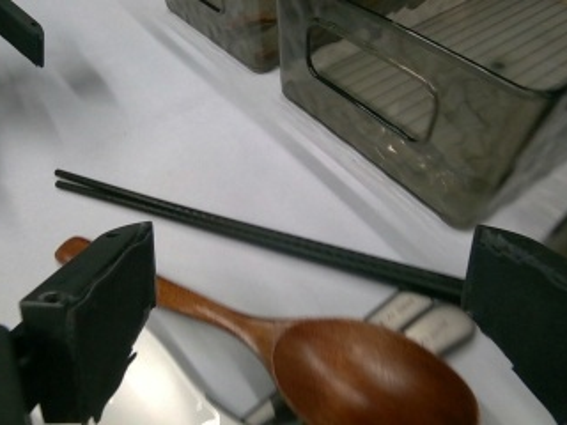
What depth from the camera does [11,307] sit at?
0.17m

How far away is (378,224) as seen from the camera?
0.19 meters

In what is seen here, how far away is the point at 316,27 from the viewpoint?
0.639ft

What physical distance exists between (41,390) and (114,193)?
159 mm

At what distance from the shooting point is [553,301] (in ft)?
0.23

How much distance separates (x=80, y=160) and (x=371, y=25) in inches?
7.04

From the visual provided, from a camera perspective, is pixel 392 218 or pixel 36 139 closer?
pixel 392 218

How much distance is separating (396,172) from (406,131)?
25mm

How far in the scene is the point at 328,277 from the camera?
0.564ft

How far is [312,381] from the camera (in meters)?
0.13

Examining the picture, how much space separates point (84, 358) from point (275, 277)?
116 millimetres

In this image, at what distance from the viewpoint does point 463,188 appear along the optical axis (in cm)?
16.7

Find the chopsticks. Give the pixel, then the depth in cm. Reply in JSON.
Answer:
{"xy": [250, 232], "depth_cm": 18.3}

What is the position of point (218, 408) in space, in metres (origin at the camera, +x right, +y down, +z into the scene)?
(-0.022, 0.067, 0.131)

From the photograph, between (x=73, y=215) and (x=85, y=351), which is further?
(x=73, y=215)

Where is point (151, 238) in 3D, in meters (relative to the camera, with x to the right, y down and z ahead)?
(-0.031, 0.006, 0.088)

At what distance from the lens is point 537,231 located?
182 mm

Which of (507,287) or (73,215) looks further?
(73,215)
